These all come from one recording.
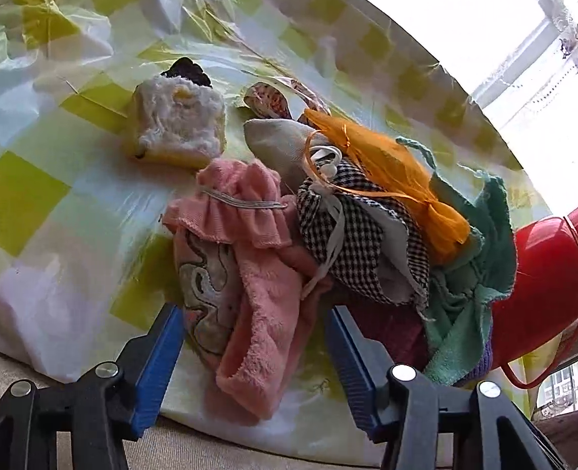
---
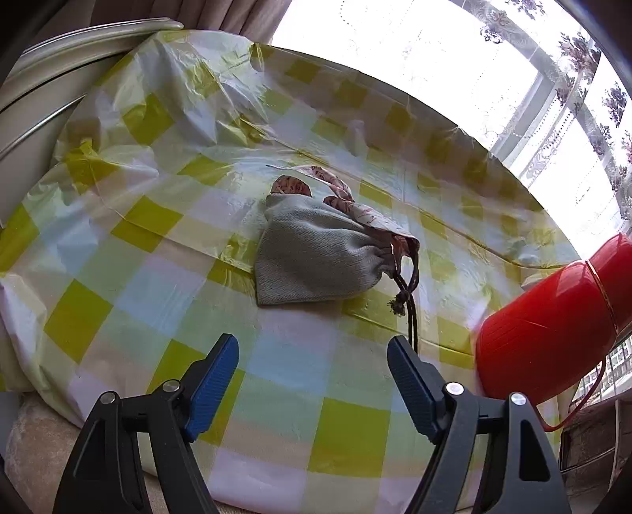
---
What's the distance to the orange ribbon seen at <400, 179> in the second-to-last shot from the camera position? Roughly 0.179 m.
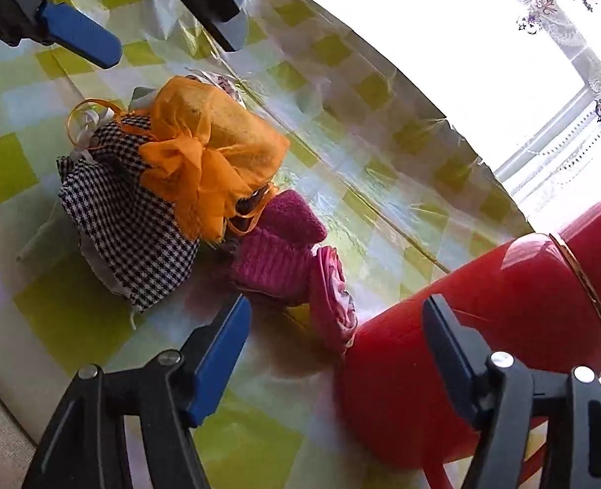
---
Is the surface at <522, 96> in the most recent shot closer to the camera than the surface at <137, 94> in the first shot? No.
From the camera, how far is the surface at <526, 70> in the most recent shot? Roughly 0.436 m.
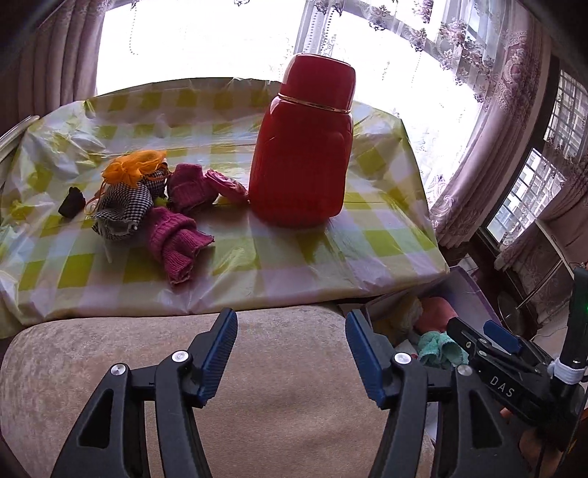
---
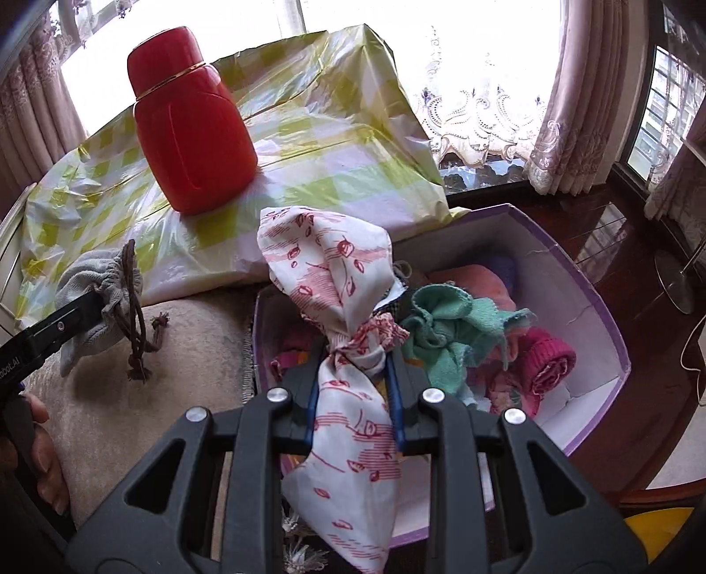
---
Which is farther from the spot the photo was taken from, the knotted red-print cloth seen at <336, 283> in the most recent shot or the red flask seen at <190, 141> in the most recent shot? The red flask.
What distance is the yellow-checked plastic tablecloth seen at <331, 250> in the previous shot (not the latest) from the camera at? Roughly 0.302 m.
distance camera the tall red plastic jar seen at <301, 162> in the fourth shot Roughly 0.246 m.
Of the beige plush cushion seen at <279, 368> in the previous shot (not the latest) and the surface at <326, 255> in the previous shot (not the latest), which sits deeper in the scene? The surface at <326, 255> in the previous shot (not the latest).
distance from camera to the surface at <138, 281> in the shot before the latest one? Roughly 0.213 m.
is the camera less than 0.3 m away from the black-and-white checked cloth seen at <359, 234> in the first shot Yes.
